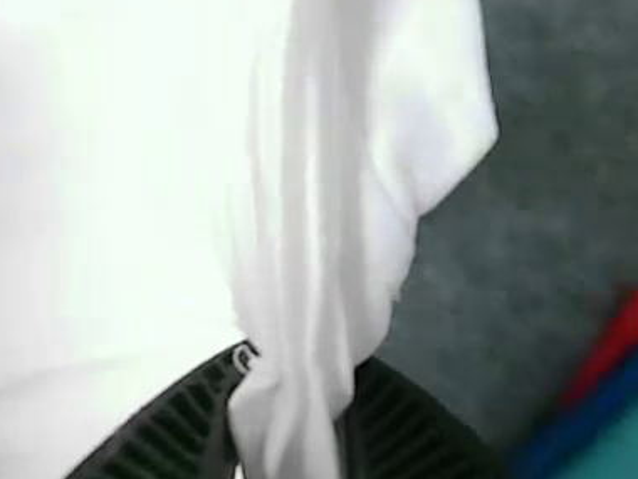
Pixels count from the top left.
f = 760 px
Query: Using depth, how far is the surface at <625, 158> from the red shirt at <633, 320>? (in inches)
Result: about 2.1 in
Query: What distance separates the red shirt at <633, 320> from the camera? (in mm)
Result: about 245 mm
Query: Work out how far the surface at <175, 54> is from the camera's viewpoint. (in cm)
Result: about 21.9 cm
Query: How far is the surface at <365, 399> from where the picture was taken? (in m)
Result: about 0.118 m
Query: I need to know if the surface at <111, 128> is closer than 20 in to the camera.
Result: yes
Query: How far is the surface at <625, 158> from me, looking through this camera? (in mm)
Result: about 239 mm
